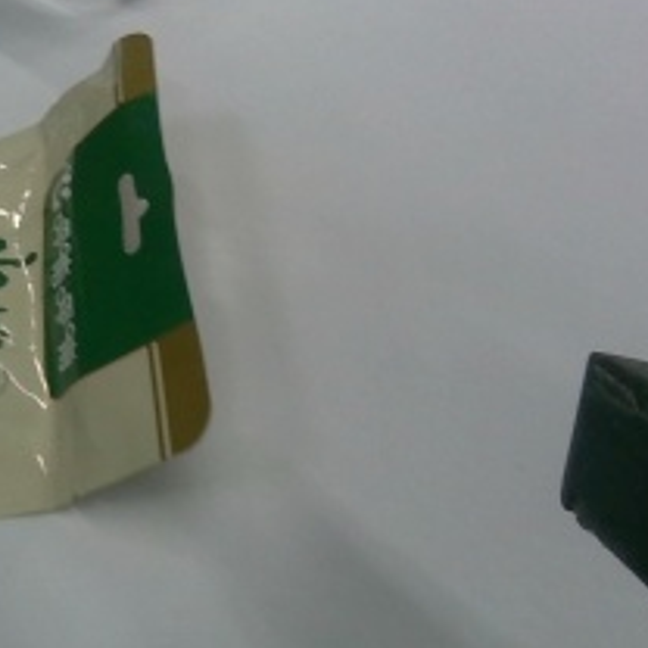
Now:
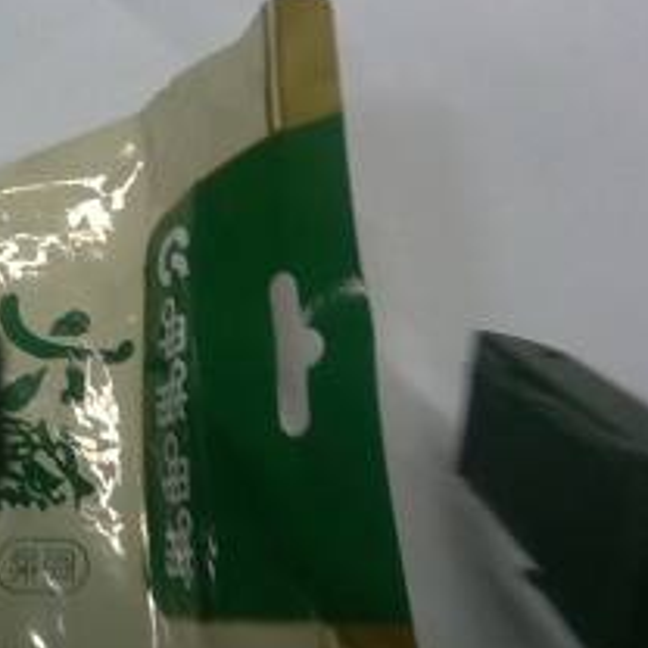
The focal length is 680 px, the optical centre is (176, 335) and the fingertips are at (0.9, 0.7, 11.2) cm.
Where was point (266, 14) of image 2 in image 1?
[115, 48]
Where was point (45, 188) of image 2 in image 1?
out of view
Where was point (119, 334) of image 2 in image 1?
[27, 249]
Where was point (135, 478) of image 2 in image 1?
[38, 326]
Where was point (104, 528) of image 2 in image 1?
[17, 356]
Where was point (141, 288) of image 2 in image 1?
[42, 217]
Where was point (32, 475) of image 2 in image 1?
out of view
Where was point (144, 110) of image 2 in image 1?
[42, 121]
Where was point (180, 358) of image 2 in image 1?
[66, 242]
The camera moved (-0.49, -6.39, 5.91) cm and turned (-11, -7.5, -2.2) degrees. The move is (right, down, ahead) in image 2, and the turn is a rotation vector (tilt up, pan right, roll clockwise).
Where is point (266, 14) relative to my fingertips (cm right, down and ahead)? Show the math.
Same point in image 1: (115, 48)
Lens distortion: small
Without the rotation = (115, 48) rotated by (11, 7.5, 2.2) degrees = (218, -121)
Disparity in y = -121 - 14 = -135 px
Pixels from centre = -121 - 335 = -456 px
Depth = (focal length * move down - pixels from centre * move ahead) / disparity = (680 * (-6.39) - (-456) * 5.91) / (-135) = (-4345.2 - (-2694.96)) / (-135) = -1650.24 / (-135) = 12.2 cm
Right of the camera = (x - centre x) * depth / focal length = (266 - 176) * 12.2 / 680 = 1.6 cm
Down from the camera = (y - centre y) * depth / focal length = (14 - 335) * 12.2 / 680 = -5.8 cm
From the fingertips = (right, down, depth) - fingertips = (1.6, -5.8, 12.2) - (0.9, 0.7, 11.2) = (0.7, -6.5, 1.0) cm
Would closing now pinch that exact spot? no
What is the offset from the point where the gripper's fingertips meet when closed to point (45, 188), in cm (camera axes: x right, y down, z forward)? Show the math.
Same point in image 1: out of view, so can't triangulate
Estimated depth: about 14.9 cm
Right of the camera = (x - centre x) * depth / focal length = (45 - 176) * 14.9 / 680 = -2.9 cm
Down from the camera = (y - centre y) * depth / focal length = (188 - 335) * 14.9 / 680 = -3.2 cm
From the fingertips = (right, down, depth) - fingertips = (-2.9, -3.2, 14.9) - (0.9, 0.7, 11.2) = (-3.8, -3.9, 3.7) cm
Would closing now pinch that exact spot? no
